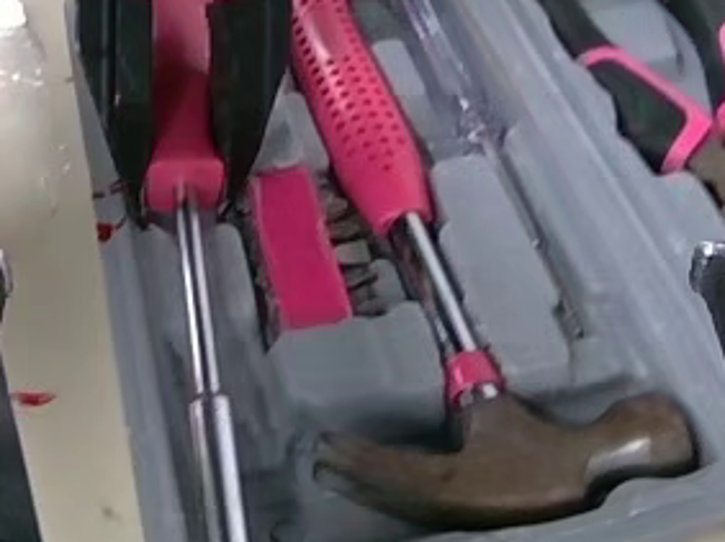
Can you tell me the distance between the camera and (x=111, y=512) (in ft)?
0.690

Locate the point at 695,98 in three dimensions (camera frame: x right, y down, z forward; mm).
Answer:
(87, -46, 272)

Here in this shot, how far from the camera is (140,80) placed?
22.0cm

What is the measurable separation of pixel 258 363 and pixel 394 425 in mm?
32

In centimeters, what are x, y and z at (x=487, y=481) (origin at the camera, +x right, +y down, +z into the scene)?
(2.4, 4.1, 20.2)

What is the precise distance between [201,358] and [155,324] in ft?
0.049

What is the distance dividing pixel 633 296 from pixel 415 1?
4.46 inches

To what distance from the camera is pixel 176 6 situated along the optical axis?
263 mm

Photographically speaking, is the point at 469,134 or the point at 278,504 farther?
the point at 469,134

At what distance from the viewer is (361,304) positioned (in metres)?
0.231

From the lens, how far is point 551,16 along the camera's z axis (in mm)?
289

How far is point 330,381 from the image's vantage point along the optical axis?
0.216 m

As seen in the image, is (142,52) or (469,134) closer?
(142,52)

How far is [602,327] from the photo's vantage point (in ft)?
0.753

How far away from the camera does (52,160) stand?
10.67 inches

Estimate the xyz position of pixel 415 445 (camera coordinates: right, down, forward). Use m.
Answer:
(0.010, 0.037, 0.217)

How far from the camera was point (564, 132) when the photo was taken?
25.6 cm

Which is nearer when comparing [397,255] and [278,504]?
[278,504]

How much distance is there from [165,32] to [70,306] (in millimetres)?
76

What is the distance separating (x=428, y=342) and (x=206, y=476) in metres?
0.056

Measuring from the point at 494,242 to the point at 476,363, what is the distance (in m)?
0.034
